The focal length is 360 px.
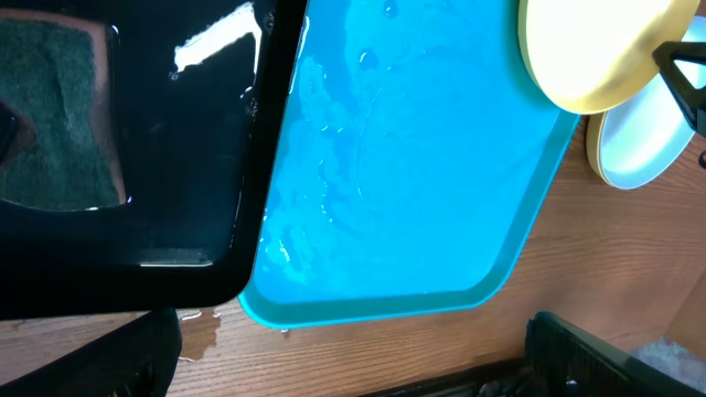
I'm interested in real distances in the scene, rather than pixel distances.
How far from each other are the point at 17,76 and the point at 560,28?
36.8 cm

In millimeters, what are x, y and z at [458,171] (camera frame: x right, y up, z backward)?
(93, 25, -322)

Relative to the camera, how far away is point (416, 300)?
0.361m

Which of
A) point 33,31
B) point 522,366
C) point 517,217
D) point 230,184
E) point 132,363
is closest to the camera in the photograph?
point 132,363

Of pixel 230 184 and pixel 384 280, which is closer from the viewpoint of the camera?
pixel 230 184

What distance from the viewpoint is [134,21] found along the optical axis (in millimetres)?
179

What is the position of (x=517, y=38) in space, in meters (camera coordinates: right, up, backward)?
(0.134, 0.132, -0.291)

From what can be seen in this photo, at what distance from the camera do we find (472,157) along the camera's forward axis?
32.2 centimetres

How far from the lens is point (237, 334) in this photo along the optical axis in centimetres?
29.0

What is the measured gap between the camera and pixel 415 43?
9.95 inches

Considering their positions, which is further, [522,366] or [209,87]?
[522,366]

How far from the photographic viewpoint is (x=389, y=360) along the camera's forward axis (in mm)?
393

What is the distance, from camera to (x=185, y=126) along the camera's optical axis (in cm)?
20.9

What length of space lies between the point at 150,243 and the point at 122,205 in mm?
30

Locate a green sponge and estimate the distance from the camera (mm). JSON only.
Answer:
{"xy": [55, 110], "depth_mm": 166}

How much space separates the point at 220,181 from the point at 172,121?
46 millimetres

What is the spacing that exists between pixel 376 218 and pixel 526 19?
192mm

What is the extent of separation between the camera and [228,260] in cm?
24.9
